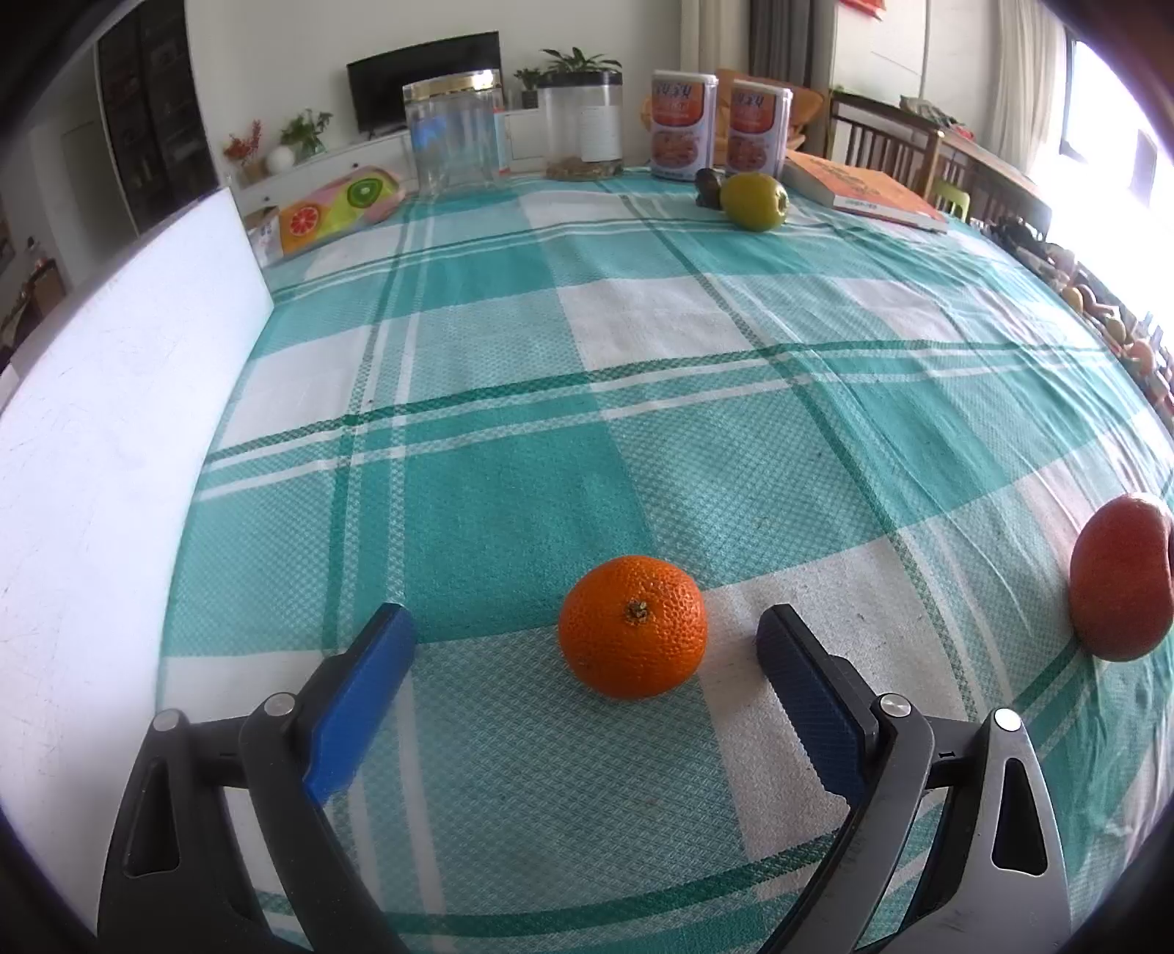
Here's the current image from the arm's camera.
Check whether the orange at <633, 624> measures more than 0.67 inches from side to side.
Yep

Between the jar at <580, 107> and the orange at <633, 624>, which is further from where the shot was taken?
The jar is farther.

